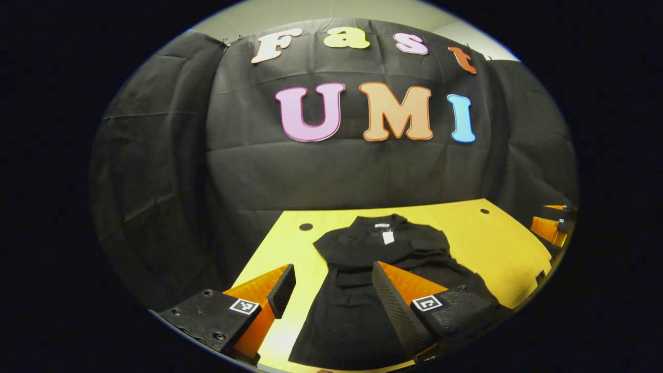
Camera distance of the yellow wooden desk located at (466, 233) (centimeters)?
43.2 cm
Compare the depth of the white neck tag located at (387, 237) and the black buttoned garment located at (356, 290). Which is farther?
the white neck tag
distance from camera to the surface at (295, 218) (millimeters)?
638 mm
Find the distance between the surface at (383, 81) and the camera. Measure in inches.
21.1 in
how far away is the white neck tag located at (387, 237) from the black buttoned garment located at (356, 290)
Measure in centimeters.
21.0 cm
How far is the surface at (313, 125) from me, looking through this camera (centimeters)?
64.7 cm
